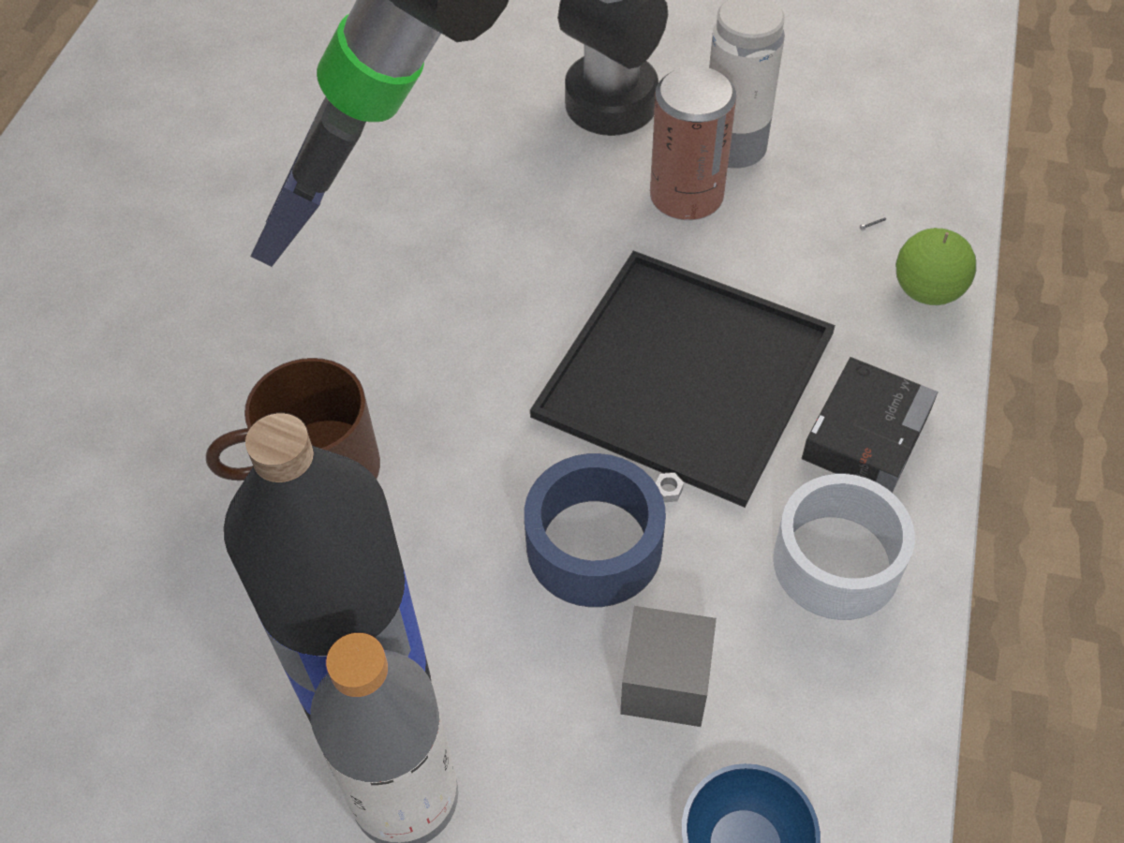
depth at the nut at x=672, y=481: 955 millimeters
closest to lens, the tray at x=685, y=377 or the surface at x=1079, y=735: the tray at x=685, y=377
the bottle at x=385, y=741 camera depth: 678 millimeters
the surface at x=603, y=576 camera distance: 864 millimeters
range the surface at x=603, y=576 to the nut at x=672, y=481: 123 millimeters
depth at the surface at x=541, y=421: 994 millimeters
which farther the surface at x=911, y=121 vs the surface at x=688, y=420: the surface at x=911, y=121
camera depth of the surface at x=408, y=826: 774 millimeters
